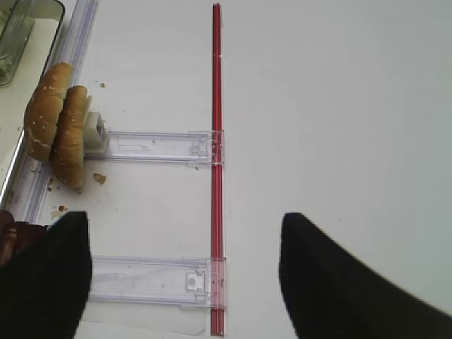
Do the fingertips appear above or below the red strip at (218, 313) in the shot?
Above.
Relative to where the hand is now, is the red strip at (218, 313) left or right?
Right.
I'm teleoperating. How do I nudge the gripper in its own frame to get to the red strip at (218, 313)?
Right: 1.0 inches; down: 6.7 inches; forward: 5.6 inches.
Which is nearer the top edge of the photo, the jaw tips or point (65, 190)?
Point (65, 190).
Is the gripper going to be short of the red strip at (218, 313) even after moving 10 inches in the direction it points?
No.
